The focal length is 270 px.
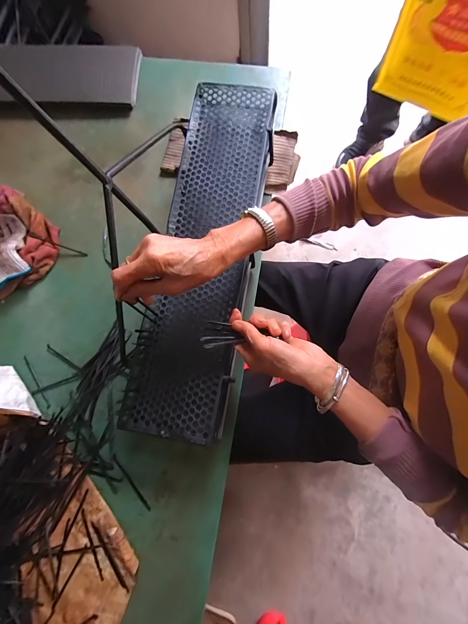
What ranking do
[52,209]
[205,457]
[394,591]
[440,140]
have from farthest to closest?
[394,591]
[52,209]
[205,457]
[440,140]

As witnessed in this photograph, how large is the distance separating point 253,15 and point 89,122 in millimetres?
1289

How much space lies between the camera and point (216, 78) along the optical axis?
644 millimetres

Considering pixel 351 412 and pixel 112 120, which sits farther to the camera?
pixel 112 120

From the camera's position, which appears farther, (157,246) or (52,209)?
(52,209)

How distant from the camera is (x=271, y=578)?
90.4 cm

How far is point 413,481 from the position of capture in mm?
276

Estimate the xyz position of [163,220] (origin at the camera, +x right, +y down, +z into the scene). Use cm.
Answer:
(-14.9, -19.4, 60.7)

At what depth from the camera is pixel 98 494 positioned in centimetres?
45.4

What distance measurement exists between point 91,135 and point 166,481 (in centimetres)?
72.7

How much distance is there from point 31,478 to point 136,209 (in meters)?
0.460

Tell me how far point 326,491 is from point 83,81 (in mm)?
1403

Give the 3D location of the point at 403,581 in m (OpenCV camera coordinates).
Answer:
(0.585, 0.930, 0.841)

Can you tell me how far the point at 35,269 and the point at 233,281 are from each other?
0.396 meters

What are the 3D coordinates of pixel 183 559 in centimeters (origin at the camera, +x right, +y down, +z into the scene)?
(-7.9, 39.8, 41.6)

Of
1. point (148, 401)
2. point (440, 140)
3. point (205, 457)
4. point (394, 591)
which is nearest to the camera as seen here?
point (440, 140)

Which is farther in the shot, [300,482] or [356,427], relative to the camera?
[300,482]

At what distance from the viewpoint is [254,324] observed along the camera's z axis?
36.2cm

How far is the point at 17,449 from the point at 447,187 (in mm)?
717

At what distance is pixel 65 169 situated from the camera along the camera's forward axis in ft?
2.047

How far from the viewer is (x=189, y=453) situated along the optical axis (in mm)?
474

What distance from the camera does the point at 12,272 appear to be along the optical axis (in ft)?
1.733

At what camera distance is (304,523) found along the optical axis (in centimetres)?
92.7
